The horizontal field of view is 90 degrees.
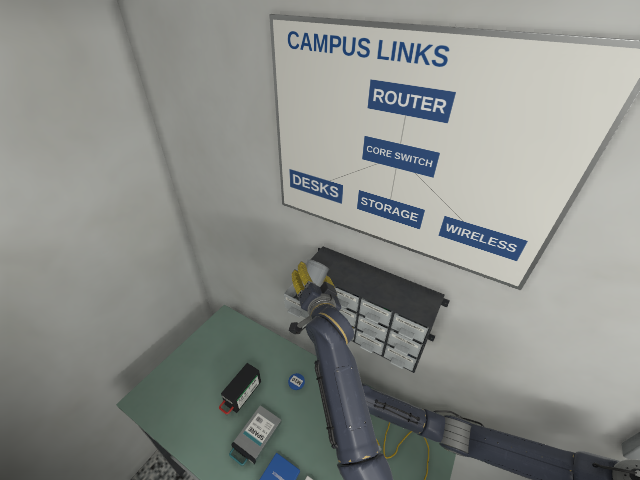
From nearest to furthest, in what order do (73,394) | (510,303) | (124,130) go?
(510,303), (124,130), (73,394)

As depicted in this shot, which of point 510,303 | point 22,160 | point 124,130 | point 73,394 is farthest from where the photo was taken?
point 73,394

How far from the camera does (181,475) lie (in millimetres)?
1795

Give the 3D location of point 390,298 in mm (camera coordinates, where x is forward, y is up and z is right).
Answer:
(907, -165, 199)

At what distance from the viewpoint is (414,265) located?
92.4cm

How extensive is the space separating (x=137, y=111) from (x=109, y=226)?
43.1cm

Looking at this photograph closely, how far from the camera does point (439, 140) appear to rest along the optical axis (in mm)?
695

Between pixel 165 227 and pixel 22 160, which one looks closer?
pixel 22 160

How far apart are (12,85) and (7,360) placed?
854 millimetres

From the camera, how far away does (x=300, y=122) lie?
0.86 metres

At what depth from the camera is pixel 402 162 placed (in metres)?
0.77

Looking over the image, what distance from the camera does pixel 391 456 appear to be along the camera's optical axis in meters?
1.15

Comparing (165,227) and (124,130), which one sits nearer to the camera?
(124,130)

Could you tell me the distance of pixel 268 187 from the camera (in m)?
1.07

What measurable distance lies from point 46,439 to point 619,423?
76.27 inches

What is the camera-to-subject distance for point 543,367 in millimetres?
879

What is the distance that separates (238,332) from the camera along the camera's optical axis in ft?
5.07

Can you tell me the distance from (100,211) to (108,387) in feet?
2.73

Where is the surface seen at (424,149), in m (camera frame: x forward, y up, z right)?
(0.722, 0.203, 0.235)

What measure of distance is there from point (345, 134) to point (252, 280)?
0.87 meters

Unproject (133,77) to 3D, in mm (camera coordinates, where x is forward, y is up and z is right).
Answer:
(1093, 552, -634)

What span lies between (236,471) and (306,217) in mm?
906

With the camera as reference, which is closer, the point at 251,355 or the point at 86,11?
the point at 86,11
